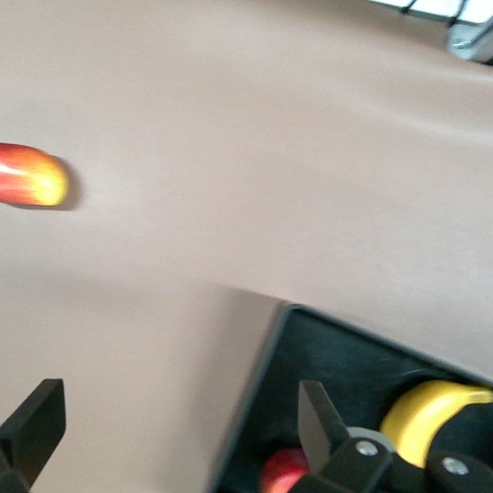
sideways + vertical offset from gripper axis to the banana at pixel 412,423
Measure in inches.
Right by 8.4 in; down by 5.1 in.
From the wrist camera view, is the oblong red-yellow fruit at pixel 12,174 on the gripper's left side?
Yes.
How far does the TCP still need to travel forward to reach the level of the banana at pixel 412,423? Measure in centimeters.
21.8 cm.
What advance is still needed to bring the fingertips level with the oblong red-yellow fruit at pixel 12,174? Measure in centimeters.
25.2 cm.
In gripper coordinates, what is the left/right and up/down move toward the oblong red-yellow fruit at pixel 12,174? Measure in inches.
Left by 7.4 in; up by 4.7 in.
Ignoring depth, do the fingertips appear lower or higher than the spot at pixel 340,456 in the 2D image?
Higher.
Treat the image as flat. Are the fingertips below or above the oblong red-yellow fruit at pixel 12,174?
Below.
